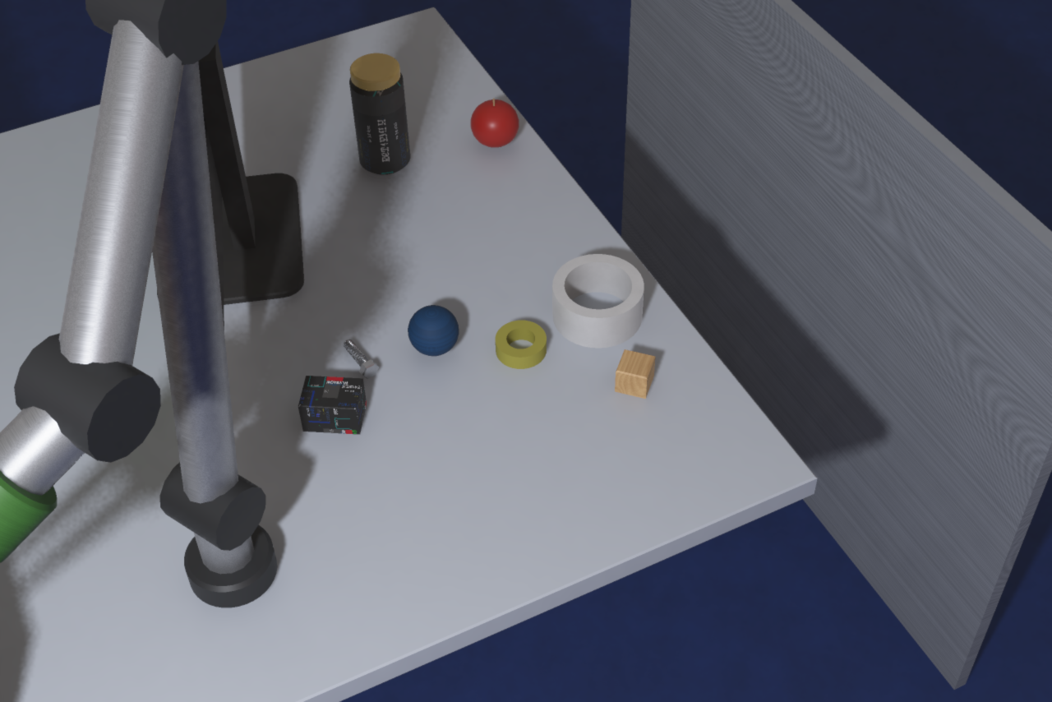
**Could you estimate how far the ball near (433, 330) is from the camera? Tell me briefly.**
Roughly 5.1 feet from the viewpoint.

**How far from the camera would you say the box near (332, 404) is? Tell me briefly.**
The depth is 4.9 feet.

**Seen from the camera, which is farther off, the spot at pixel (686, 307) or the spot at pixel (59, 553)? Tell me briefly.**
My answer is the spot at pixel (686, 307).

**closer to camera: the jar near (380, 113) or the spot at pixel (810, 464)? Tell me briefly.**
Closer: the jar near (380, 113)

**Camera distance of the spot at pixel (194, 563)? Tell me briefly.**
I'd estimate 4.5 feet.

**distance the jar near (380, 113) and the spot at pixel (194, 563)
Tell me briefly.**
approx 2.1 feet

